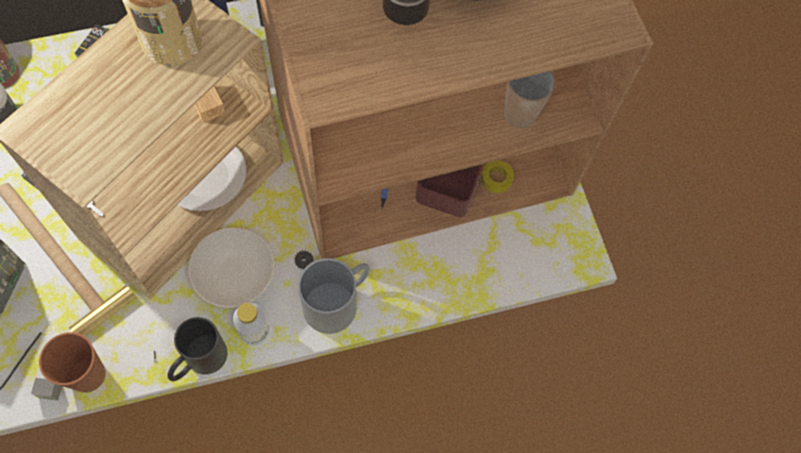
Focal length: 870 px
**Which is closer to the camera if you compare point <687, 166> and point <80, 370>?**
point <80, 370>

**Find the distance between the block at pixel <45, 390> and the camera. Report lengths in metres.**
1.34

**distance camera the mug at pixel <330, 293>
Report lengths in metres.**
1.45

